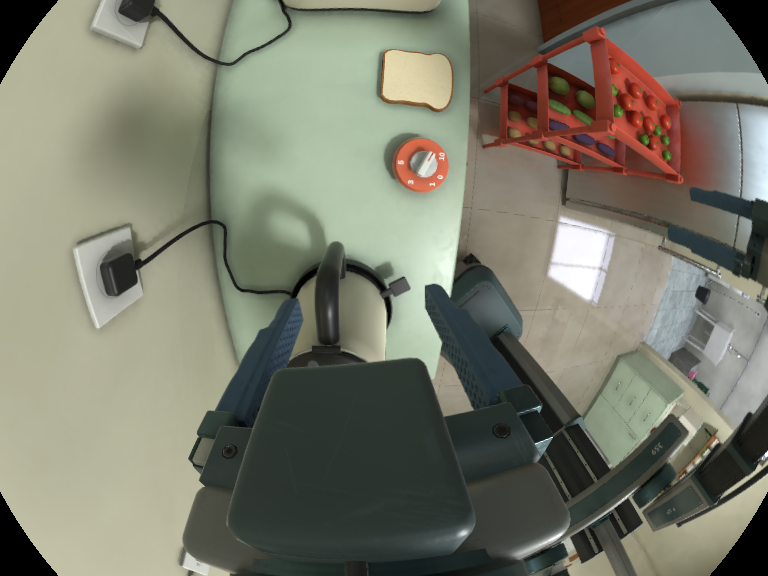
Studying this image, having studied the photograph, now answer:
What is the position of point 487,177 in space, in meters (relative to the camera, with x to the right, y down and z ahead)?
(0.537, -0.573, 1.204)

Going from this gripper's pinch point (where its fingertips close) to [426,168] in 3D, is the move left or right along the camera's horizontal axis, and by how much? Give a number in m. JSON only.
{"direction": "right", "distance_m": 0.073}

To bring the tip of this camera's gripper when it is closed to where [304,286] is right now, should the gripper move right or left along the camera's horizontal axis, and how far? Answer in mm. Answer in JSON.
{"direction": "left", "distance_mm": 111}

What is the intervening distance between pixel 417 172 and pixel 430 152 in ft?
0.114

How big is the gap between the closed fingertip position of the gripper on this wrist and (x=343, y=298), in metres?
0.171

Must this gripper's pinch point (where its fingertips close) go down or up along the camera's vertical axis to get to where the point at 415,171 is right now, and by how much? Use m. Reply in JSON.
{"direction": "up", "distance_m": 0.178}

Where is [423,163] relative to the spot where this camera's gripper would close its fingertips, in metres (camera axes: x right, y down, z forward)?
(0.069, -0.183, 0.165)

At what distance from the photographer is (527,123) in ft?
3.114

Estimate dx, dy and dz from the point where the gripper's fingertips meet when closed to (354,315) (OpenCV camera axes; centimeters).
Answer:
(-2.1, 2.3, 14.3)

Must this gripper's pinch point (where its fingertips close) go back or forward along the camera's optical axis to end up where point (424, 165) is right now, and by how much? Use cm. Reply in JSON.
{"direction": "forward", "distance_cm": 16.6}

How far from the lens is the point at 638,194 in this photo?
28.05 inches

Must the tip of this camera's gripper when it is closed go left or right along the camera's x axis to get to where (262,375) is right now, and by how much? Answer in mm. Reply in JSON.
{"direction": "left", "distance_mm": 35}

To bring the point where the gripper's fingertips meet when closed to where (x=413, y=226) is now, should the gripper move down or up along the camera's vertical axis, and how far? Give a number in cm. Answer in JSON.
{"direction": "up", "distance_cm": 11.1}

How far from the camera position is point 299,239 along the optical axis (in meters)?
0.412

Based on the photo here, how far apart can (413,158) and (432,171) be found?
0.034m

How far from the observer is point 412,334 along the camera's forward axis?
1.648 feet

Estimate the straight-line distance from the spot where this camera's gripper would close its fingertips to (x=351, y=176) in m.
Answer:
0.284

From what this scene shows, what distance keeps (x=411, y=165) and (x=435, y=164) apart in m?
0.036

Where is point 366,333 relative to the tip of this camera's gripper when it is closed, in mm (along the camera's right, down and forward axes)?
(-6, 42, 129)

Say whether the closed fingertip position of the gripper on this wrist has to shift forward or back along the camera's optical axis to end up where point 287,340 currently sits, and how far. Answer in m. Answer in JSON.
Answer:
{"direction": "back", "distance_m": 0.039}
